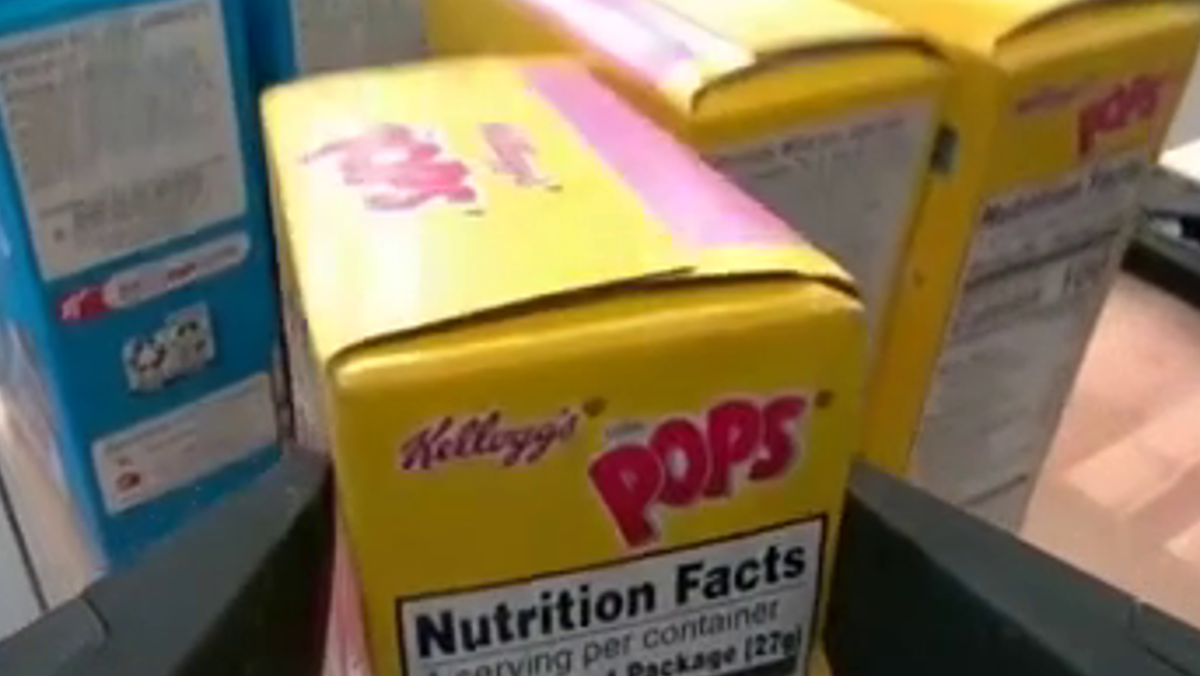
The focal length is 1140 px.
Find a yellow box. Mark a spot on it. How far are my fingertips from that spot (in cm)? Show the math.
Where the fingertips would meet: at (588, 513), depth ~ 11.0 cm
Yellow box: at (565, 481), depth ~ 8.7 cm
Forward = object depth - fingertip depth = 8.7 - 11.0 = -2.3 cm
Right of the fingertips ~ -0.4 cm
Down from the fingertips ~ -0.6 cm
Distance = sqrt(forward**2 + right**2 + down**2) = sqrt((-2.3)**2 + (-0.4)**2 + (-0.6)**2) = 2.4 cm
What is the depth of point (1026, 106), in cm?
14.3
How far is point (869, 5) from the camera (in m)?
0.15
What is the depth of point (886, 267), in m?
0.15
